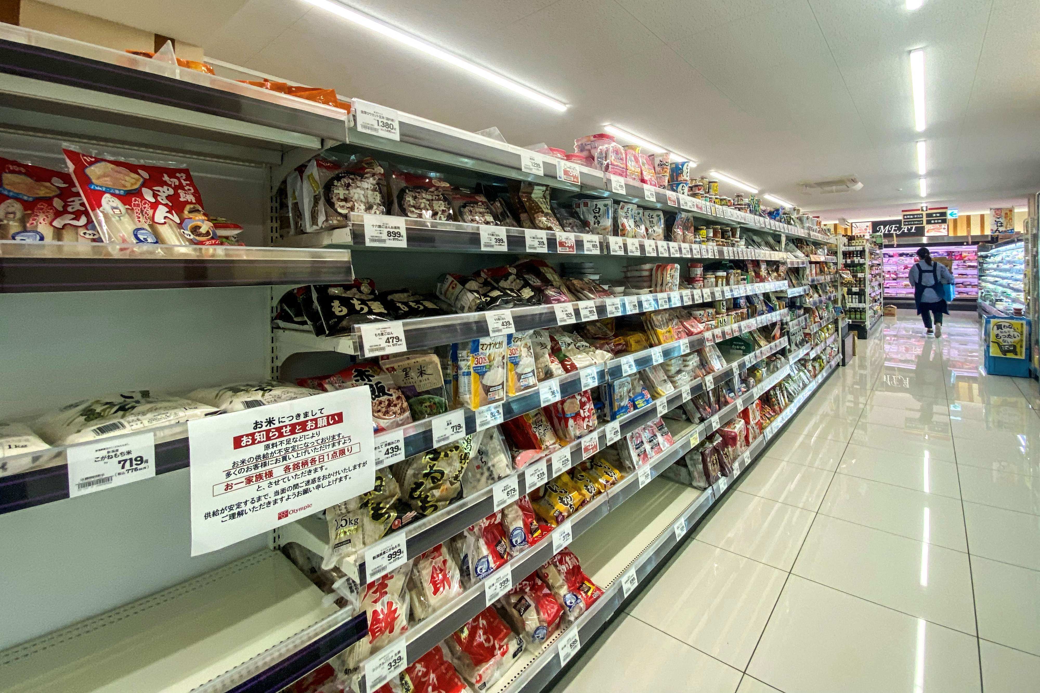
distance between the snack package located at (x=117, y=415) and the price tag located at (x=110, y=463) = 110 mm
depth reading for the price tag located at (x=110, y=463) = 673 mm
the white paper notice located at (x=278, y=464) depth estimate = 824 mm
